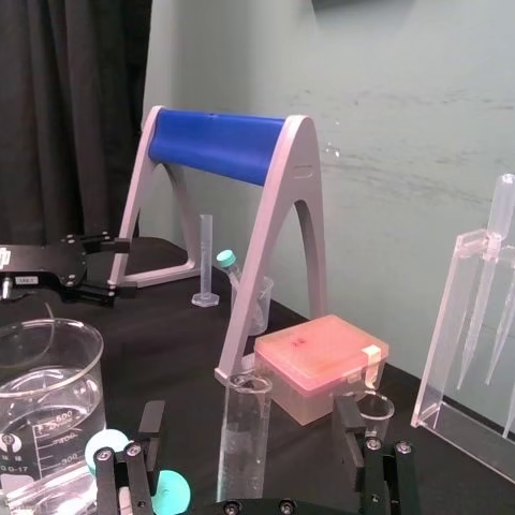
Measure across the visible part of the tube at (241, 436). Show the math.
Actual size ≈ 1.9 cm
Endpoints: (221, 434), (268, 439)
Apparent size = sqrt((268 - 221)^2 + (439 - 434)^2) = 47 px
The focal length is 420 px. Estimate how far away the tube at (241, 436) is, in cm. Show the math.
Depth = focal length * actual size / apparent size = 420 * 1.9 / 47 = 17.0 cm
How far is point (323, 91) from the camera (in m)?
0.832
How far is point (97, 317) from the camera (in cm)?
58.2
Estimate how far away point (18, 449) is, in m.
0.256
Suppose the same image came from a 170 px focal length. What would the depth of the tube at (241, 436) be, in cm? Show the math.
Depth = focal length * actual size / apparent size = 170 * 1.9 / 47 = 6.9 cm
